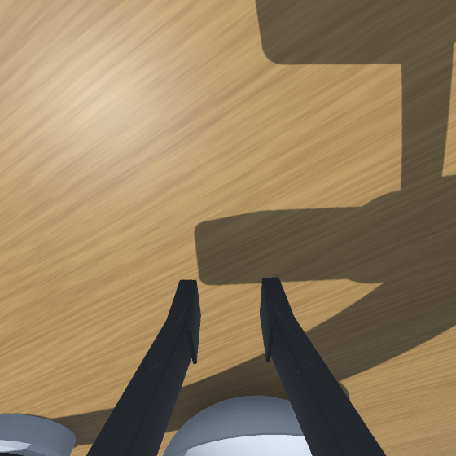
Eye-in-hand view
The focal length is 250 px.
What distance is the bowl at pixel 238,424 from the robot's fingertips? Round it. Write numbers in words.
ten centimetres
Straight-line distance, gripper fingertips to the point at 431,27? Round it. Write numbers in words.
twelve centimetres
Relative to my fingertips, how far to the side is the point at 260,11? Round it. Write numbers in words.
right: one centimetre
